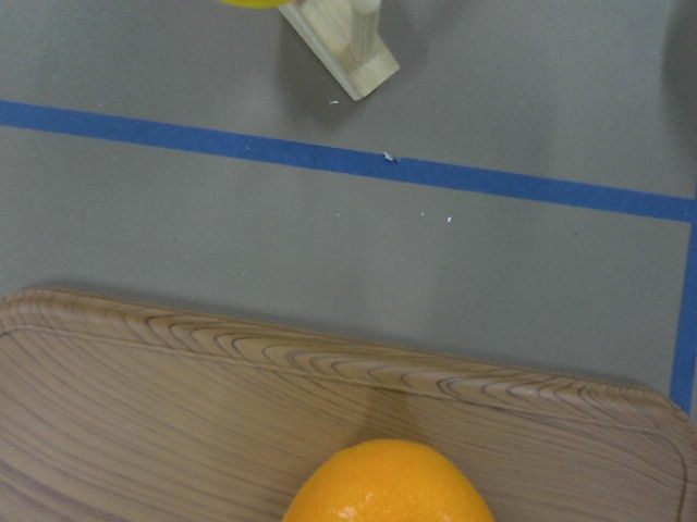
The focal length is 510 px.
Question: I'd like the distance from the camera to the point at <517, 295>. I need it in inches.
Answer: 8.2 inches

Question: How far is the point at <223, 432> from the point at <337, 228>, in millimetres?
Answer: 90 millimetres

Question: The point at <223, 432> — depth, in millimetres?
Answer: 191 millimetres

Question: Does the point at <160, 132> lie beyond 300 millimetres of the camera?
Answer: nope

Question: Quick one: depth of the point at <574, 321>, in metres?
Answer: 0.209 metres

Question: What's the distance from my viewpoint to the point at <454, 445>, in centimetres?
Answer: 19.5 centimetres

